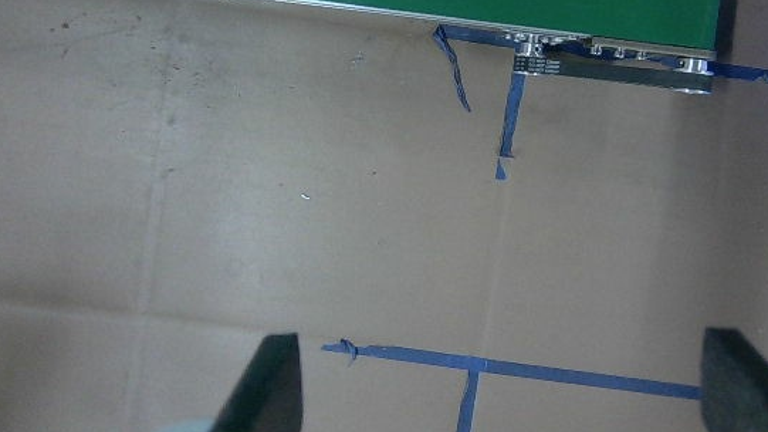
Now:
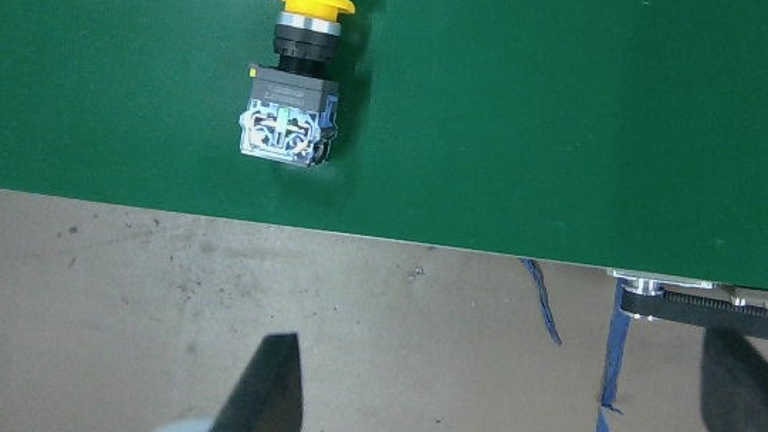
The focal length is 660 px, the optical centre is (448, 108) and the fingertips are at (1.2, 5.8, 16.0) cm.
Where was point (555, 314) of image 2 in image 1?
[466, 89]
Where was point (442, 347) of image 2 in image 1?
[377, 115]
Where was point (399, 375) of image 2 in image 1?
[343, 138]
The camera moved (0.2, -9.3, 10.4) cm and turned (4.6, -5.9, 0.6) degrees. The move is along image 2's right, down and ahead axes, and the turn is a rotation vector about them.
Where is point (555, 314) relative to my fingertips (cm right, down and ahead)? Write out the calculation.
Same point in image 1: (466, 89)
Lens distortion: small
With the camera's turn undone = (466, 89) rotated by (-4.6, 5.9, -0.6) degrees = (535, 142)
Disparity in y = 142 - 314 = -172 px
Pixels from centre = 142 - 108 = 34 px
Depth = (focal length * move down - pixels from centre * move ahead) / disparity = (660 * (-9.3) - 34 * 10.4) / (-172) = (-6138 - 353.6) / (-172) = -6491.6 / (-172) = 37.7 cm
Right of the camera = (x - centre x) * depth / focal length = (555 - 448) * 37.7 / 660 = 6.1 cm
Down from the camera = (y - centre y) * depth / focal length = (314 - 108) * 37.7 / 660 = 11.8 cm
Offset = (right, down, depth) - fingertips = (6.1, 11.8, 37.7) - (1.2, 5.8, 16.0) = (4.9, 6.0, 21.7) cm
Between the fingers? no
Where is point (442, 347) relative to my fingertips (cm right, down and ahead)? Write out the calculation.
Same point in image 1: (377, 115)
Lens distortion: small
With the camera's turn undone = (377, 115) rotated by (-4.6, 5.9, -0.6) degrees = (445, 168)
Disparity in y = 168 - 347 = -179 px
Pixels from centre = 168 - 108 = 60 px
Depth = (focal length * move down - pixels from centre * move ahead) / disparity = (660 * (-9.3) - 60 * 10.4) / (-179) = (-6138 - 624) / (-179) = -6762 / (-179) = 37.8 cm
Right of the camera = (x - centre x) * depth / focal length = (442 - 448) * 37.8 / 660 = -0.3 cm
Down from the camera = (y - centre y) * depth / focal length = (347 - 108) * 37.8 / 660 = 13.7 cm
Offset = (right, down, depth) - fingertips = (-0.3, 13.7, 37.8) - (1.2, 5.8, 16.0) = (-1.5, 7.9, 21.8) cm
Between the fingers? no
